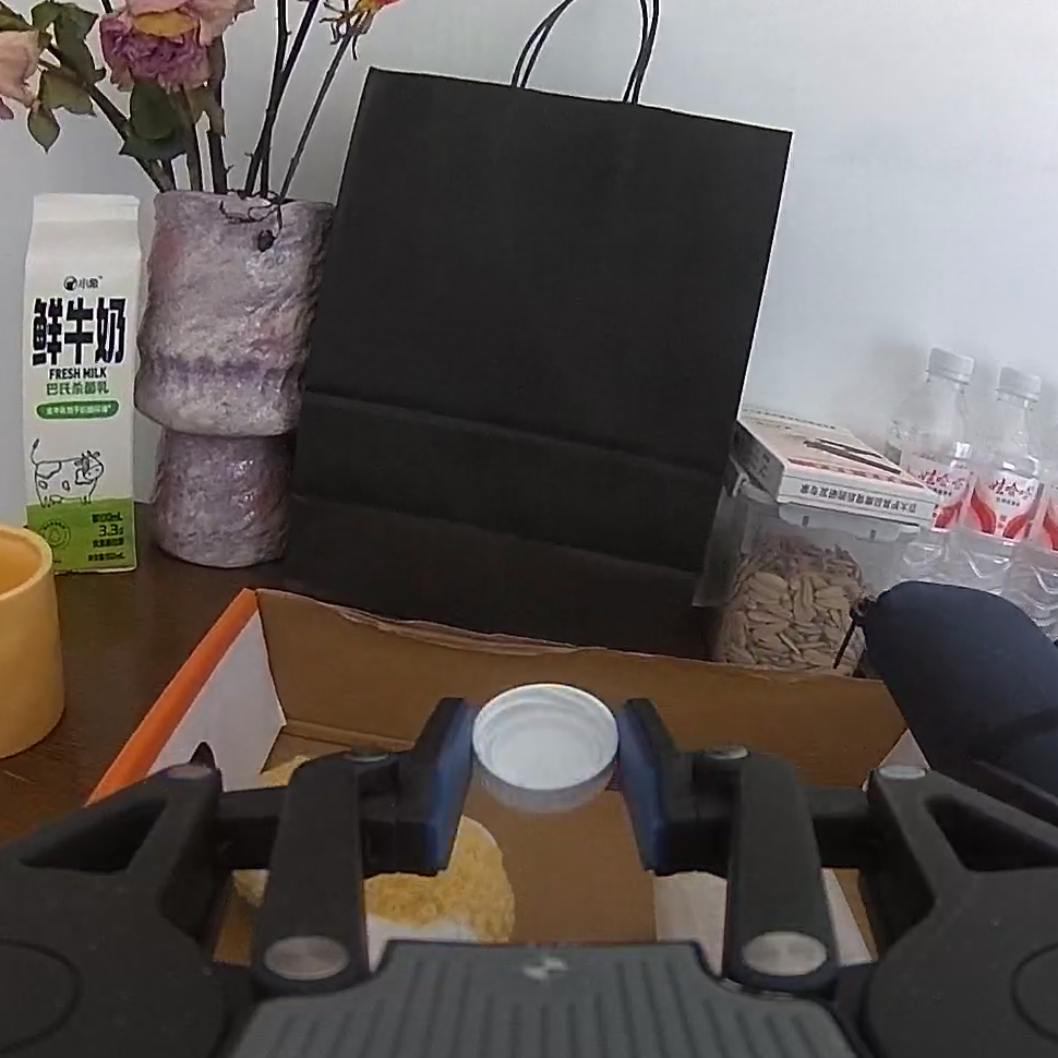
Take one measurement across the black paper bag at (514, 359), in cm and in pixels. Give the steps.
Actual size ≈ 25.5 cm
Opposite edges: (311, 324), (741, 400)
Apparent size = √((741 − 311)² + (400 − 324)²) = 437 px
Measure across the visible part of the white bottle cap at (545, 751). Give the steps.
Actual size ≈ 2.3 cm
Opposite edges: (545, 684), (545, 813)
Apparent size = 813 − 684 = 129 px
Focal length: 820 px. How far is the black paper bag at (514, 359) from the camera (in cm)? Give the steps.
Depth = focal length × actual size / apparent size = 820 × 25.5 / 437 = 47.8 cm
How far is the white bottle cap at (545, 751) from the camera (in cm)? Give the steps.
Depth = focal length × actual size / apparent size = 820 × 2.3 / 129 = 14.6 cm
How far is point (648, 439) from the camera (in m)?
0.464
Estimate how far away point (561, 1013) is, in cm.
5.3
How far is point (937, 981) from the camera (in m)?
0.052
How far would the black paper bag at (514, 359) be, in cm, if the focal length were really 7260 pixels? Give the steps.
Depth = focal length × actual size / apparent size = 7260 × 25.5 / 437 = 423.6 cm
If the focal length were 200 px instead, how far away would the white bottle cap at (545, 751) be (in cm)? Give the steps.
Depth = focal length × actual size / apparent size = 200 × 2.3 / 129 = 3.6 cm
